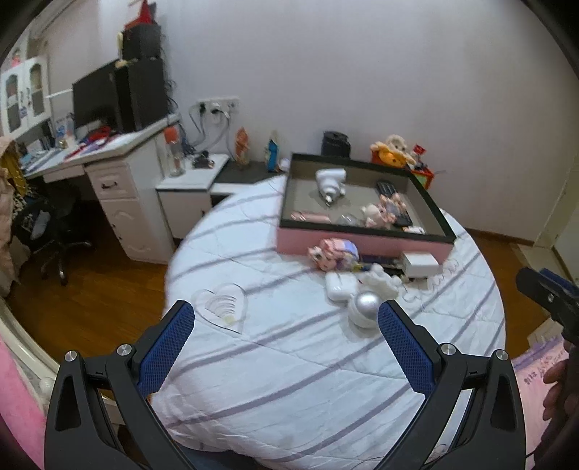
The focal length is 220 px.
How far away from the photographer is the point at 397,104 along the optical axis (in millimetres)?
961

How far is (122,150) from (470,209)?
90.26 inches

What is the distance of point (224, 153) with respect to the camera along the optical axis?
1.253 meters

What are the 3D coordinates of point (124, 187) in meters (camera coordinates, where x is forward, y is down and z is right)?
(0.803, -0.230, -0.722)

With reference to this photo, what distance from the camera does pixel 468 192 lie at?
1.252m

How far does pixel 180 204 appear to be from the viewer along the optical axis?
1.052 metres

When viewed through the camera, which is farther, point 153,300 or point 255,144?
point 255,144

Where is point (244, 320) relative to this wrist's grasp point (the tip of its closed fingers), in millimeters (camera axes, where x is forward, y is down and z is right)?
(107, 59, -45)

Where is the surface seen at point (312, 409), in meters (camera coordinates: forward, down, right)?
(0.166, 0.165, 0.027)

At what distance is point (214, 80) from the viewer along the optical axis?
0.954 meters

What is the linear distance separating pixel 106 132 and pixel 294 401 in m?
1.437

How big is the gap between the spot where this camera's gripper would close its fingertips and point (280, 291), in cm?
14.3

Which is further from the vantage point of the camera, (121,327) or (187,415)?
(121,327)

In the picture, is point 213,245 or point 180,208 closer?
point 213,245

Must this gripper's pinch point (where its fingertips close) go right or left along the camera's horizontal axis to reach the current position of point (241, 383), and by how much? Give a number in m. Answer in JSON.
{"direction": "left", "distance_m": 0.042}

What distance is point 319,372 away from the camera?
19.6 centimetres

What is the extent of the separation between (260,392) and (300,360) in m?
0.054

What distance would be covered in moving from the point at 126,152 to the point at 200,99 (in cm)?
56.1

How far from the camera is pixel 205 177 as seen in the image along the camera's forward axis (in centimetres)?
104.1

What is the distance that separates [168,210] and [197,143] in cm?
45.4

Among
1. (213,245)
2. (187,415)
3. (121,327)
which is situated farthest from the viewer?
(121,327)

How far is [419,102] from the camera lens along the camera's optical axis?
0.924m

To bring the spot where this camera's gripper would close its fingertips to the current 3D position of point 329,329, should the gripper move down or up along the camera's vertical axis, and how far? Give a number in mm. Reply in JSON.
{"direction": "down", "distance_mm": 69}

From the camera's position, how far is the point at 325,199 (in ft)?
1.368

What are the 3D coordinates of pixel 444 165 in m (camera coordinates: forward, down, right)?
(1.153, -0.485, 1.070)

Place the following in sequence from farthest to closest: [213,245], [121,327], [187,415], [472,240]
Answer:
1. [121,327]
2. [472,240]
3. [213,245]
4. [187,415]

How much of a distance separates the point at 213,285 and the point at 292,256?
0.384ft
